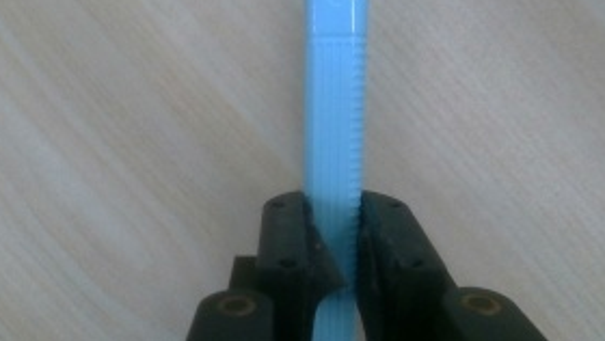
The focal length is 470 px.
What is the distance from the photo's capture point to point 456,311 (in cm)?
6.6

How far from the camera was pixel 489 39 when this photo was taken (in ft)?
0.390

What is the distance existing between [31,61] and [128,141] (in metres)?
0.033

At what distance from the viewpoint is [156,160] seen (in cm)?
12.4

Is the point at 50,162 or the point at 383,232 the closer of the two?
the point at 383,232

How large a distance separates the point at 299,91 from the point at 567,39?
0.067 m

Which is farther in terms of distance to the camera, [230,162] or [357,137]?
[230,162]

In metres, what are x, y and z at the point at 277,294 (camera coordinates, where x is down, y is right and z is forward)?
(0.019, -0.004, 0.069)

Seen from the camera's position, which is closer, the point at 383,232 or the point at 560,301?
the point at 383,232

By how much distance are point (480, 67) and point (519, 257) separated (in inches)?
1.96

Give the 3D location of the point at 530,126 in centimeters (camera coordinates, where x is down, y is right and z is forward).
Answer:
(-1.1, 5.7, 12.0)

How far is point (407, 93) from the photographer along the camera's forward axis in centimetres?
12.0

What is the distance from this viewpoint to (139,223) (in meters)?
0.125

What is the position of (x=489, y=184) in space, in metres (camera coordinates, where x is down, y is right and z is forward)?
(0.004, 0.048, 0.121)

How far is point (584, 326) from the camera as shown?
4.86 inches

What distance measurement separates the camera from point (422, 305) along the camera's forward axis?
0.070m

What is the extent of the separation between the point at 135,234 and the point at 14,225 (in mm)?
34

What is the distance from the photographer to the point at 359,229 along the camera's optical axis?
3.42 inches

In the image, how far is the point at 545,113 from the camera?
0.393ft

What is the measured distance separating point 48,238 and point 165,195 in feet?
0.117

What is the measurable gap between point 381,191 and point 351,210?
40mm
